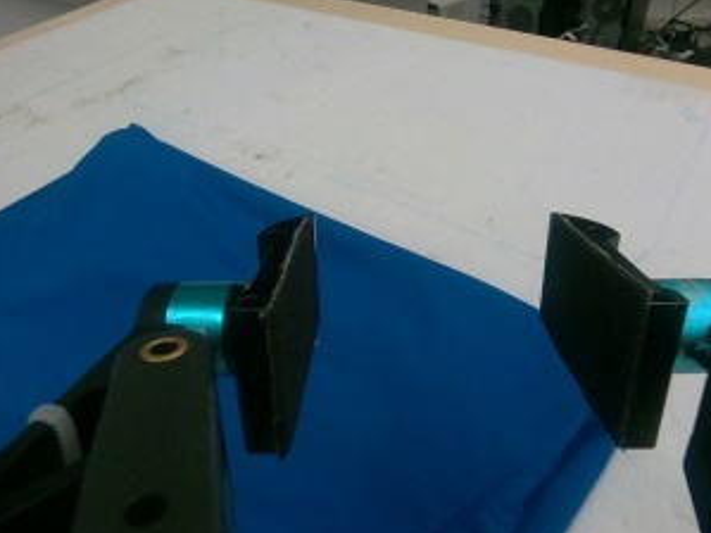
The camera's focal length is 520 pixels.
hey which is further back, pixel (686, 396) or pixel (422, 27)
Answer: pixel (422, 27)
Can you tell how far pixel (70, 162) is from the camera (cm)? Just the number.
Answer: 35
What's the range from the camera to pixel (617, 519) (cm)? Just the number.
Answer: 16
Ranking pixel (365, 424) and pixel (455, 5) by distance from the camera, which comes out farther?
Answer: pixel (455, 5)
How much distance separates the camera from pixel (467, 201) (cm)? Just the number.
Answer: 28
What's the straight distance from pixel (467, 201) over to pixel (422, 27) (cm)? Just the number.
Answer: 25
